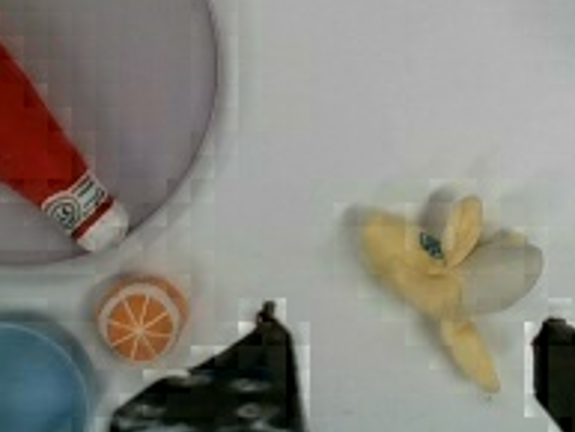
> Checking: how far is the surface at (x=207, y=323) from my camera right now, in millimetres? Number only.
575
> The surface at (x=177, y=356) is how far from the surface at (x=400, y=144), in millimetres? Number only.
193
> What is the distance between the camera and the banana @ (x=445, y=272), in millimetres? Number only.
575
